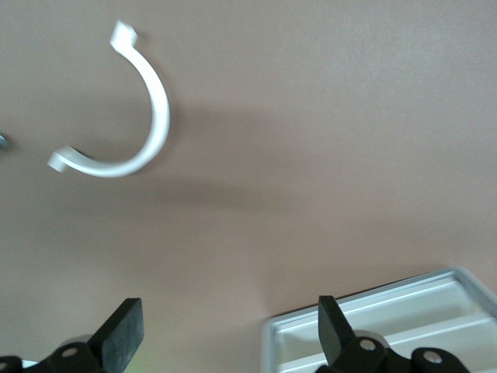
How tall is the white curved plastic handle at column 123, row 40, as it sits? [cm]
approximately 2.3 centimetres
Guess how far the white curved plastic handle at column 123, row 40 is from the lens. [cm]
approximately 32.4 centimetres
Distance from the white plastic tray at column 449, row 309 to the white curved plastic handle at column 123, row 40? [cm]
approximately 49.4 centimetres
